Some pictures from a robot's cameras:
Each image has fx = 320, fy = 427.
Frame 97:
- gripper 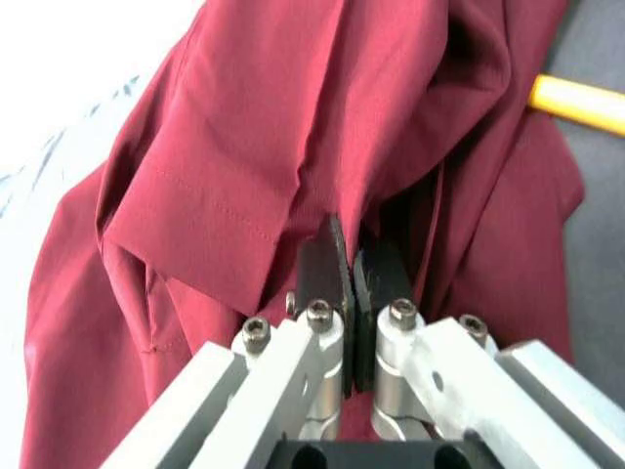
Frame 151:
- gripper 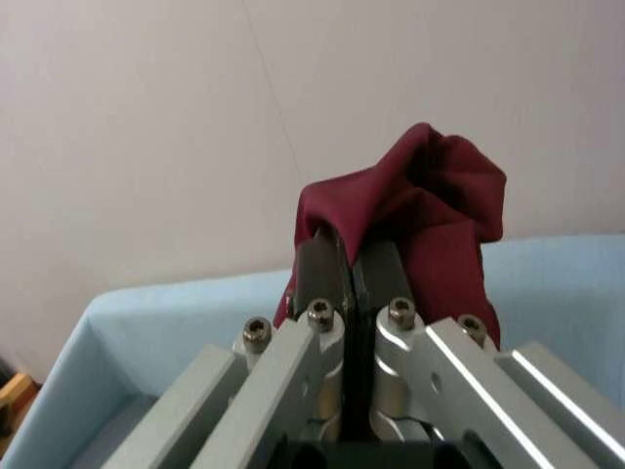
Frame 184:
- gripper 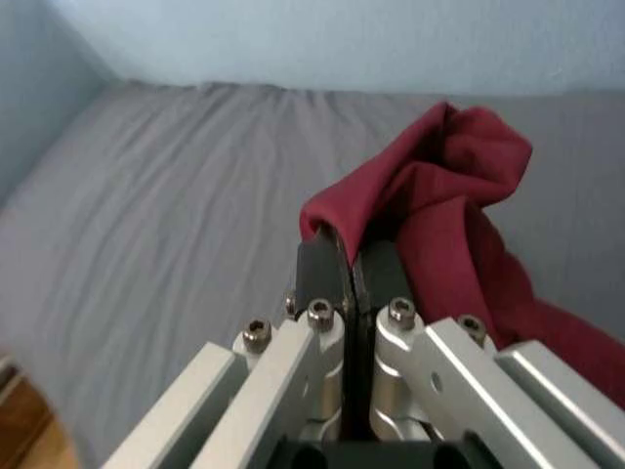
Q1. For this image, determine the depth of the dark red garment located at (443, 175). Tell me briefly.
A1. Approximately 5.4 inches.

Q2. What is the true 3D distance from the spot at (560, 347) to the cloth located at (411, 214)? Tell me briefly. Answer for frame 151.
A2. About 21.4 inches apart.

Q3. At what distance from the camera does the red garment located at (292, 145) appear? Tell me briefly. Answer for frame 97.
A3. Depth: 5.5 inches.

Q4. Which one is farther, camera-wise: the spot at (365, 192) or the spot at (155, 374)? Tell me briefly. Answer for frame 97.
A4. The spot at (155, 374) is further.

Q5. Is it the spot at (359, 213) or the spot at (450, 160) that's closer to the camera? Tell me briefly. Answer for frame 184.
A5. The spot at (359, 213) is nearer.

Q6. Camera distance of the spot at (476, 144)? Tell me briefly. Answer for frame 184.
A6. 5.6 inches.

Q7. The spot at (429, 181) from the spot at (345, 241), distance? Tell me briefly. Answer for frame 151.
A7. My estimate is 1.9 inches.

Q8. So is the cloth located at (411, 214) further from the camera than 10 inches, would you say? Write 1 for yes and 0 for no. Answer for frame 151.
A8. 0

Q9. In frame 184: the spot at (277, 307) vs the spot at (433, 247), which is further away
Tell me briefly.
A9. My answer is the spot at (277, 307).

